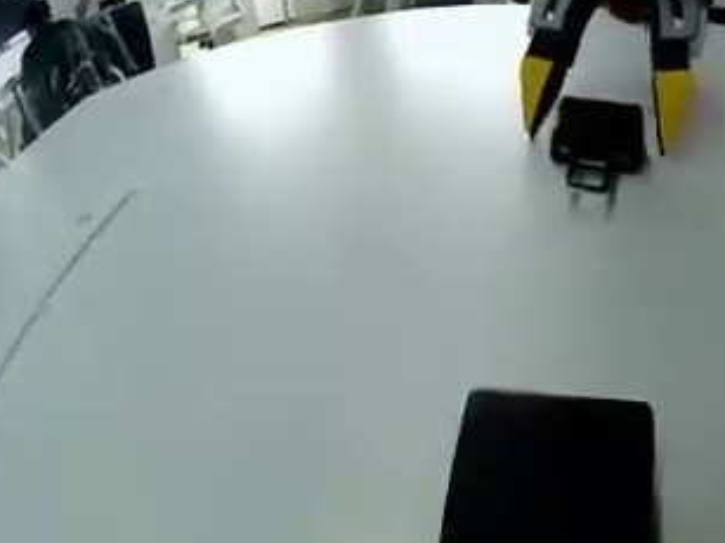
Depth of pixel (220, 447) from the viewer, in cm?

I'd say 17.0 cm.

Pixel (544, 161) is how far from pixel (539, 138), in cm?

Just about 2.9 cm.

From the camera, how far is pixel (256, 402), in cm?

Estimated at 18.1 cm.

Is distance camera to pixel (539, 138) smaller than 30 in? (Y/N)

Y

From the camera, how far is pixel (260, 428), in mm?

That's 171 mm.

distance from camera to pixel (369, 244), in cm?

Pixel (369, 244) sits about 23.2 cm away.

